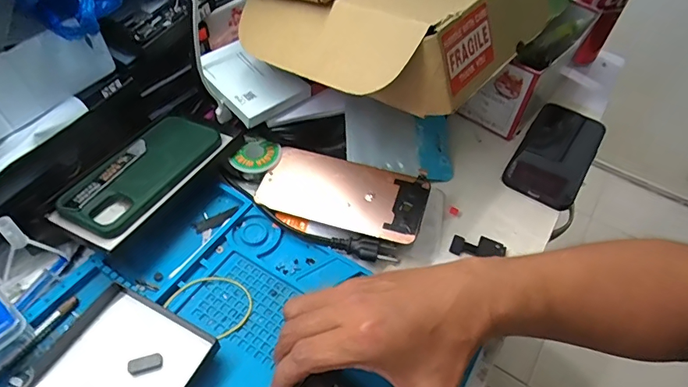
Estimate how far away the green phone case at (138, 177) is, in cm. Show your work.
Endpoints: (80, 226), (209, 126)
Real size ≈ 15.3 cm
Size in pixels = √((209 − 80)² + (226 − 126)²) = 163 px
Focal length ≈ 460 px
Depth = focal length × real size ÷ size in pixels = 460 × 15.3 ÷ 163 = 43.2 cm
